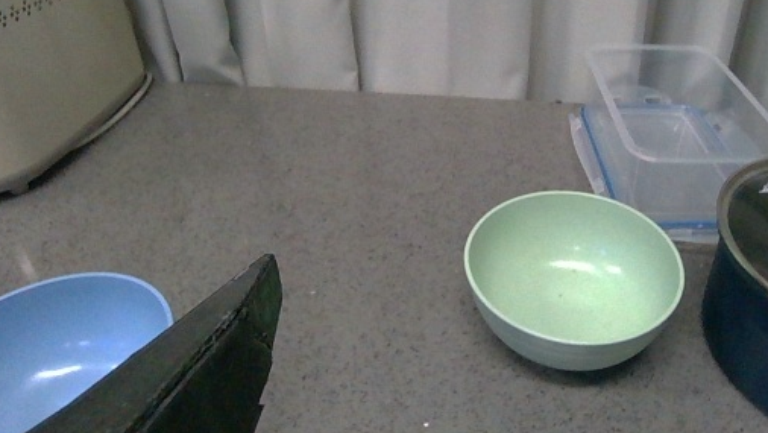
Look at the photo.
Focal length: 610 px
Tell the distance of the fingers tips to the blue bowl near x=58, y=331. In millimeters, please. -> 379 millimeters.
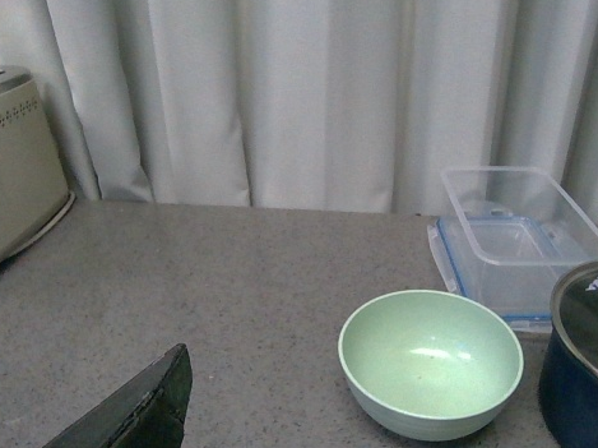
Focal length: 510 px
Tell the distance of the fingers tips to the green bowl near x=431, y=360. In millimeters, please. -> 344 millimeters.
